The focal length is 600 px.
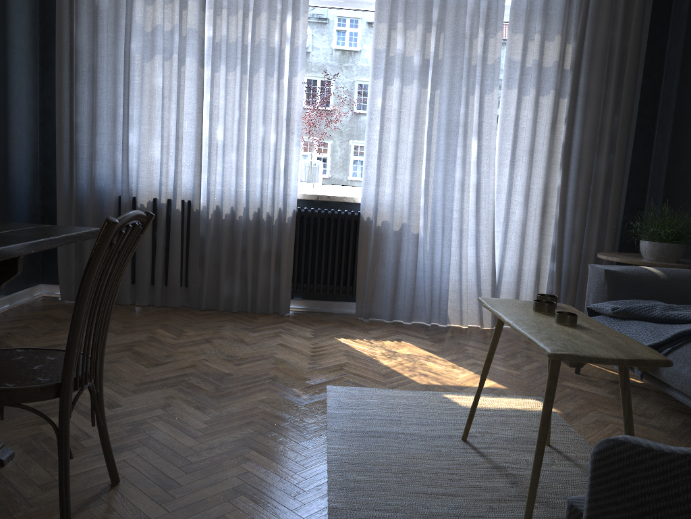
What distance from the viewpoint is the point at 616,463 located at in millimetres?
887

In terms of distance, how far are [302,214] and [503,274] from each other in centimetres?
144

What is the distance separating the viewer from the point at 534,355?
3.51 metres

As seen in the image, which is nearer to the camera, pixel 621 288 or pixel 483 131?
pixel 621 288

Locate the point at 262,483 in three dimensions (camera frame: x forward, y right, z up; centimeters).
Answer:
(183, -25, -65)

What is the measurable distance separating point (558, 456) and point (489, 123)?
8.07ft

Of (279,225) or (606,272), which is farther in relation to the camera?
(279,225)

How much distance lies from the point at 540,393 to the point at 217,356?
1612mm

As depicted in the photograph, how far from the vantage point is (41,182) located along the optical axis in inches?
163

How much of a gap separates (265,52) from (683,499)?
368 centimetres

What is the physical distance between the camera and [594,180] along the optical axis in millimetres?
4095

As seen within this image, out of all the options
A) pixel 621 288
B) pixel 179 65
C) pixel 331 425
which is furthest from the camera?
pixel 179 65

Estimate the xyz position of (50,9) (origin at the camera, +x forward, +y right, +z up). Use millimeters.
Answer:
(3988, -1968, 1726)

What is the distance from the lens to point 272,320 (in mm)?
3950

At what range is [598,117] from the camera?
3996 mm

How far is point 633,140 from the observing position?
4.10m

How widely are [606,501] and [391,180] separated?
3.30m

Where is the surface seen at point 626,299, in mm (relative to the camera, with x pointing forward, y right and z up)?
(2996, 1407, -153)

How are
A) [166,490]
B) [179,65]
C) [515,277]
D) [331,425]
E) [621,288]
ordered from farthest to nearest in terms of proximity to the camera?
[515,277] > [179,65] > [621,288] > [331,425] > [166,490]

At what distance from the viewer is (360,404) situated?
2531 mm

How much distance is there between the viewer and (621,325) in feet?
8.83

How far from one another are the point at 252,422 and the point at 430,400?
2.66ft

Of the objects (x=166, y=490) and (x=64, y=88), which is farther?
(x=64, y=88)
